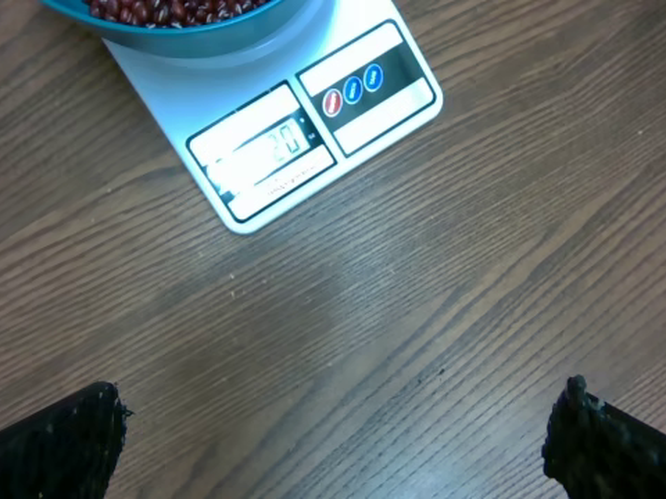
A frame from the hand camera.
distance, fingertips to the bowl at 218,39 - 0.18 m.
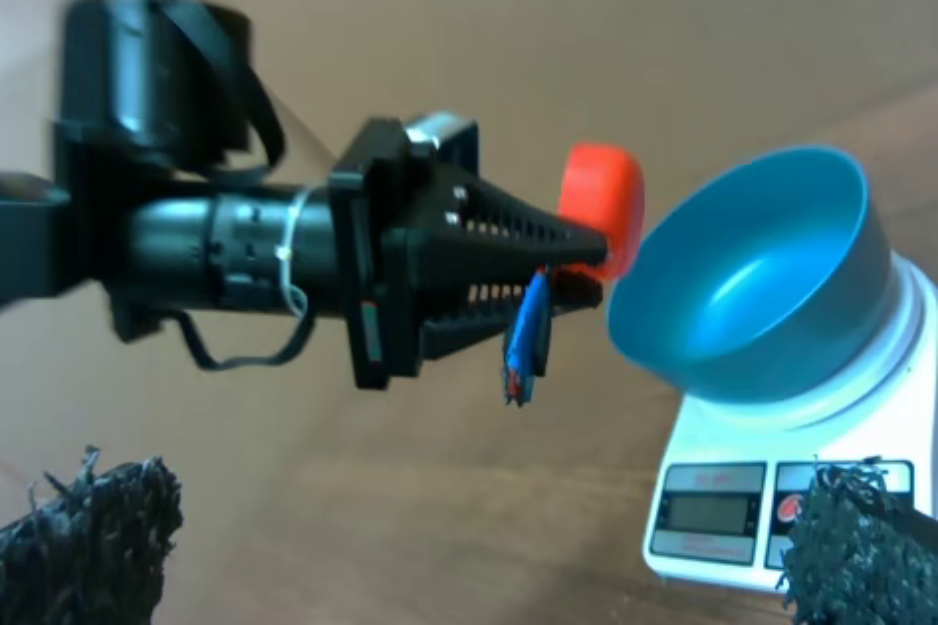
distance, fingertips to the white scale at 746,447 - 0.31 m.
